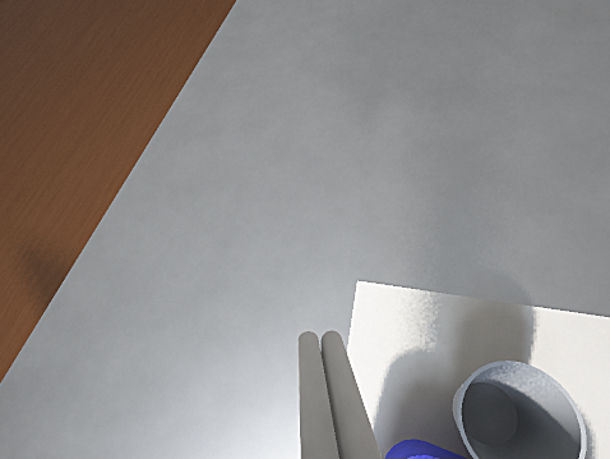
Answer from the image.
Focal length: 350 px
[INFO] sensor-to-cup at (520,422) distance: 31.5 centimeters
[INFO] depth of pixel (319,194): 45.5 centimeters
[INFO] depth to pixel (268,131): 51.1 centimeters
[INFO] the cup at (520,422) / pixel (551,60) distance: 44.5 centimeters
